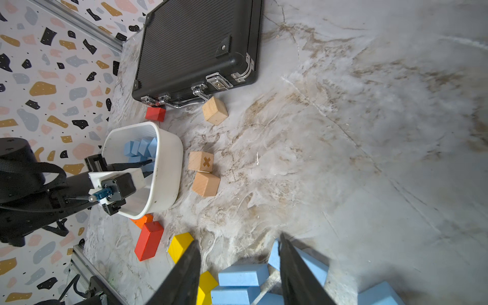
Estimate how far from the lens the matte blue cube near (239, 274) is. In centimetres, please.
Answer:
about 21.0 cm
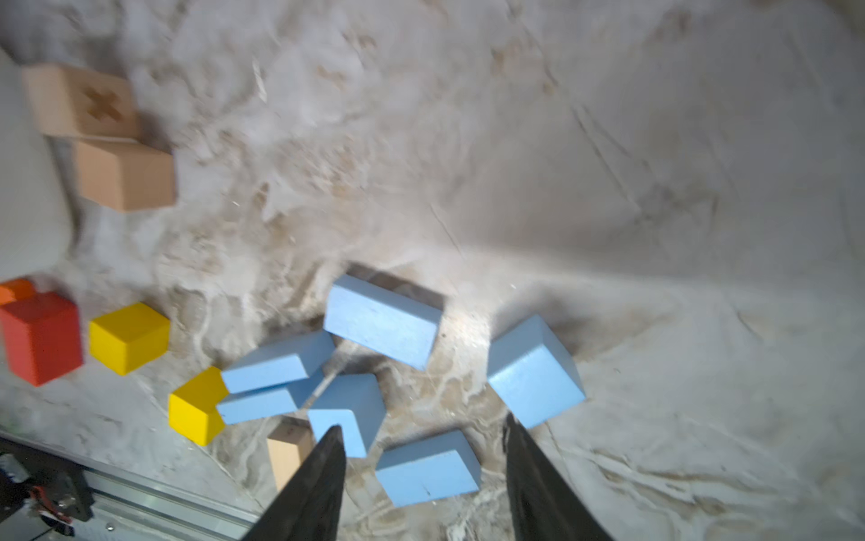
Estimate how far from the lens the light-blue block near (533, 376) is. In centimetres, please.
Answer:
about 12.9 cm
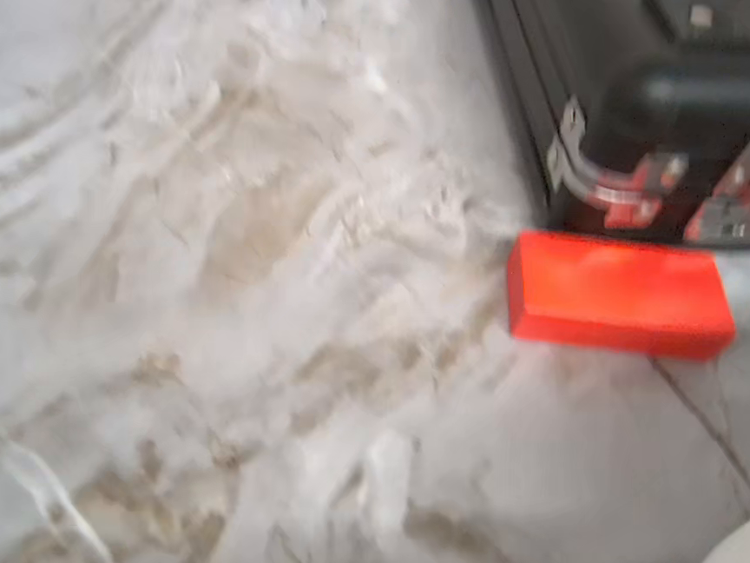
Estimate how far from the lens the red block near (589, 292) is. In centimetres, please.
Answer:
about 16.9 cm
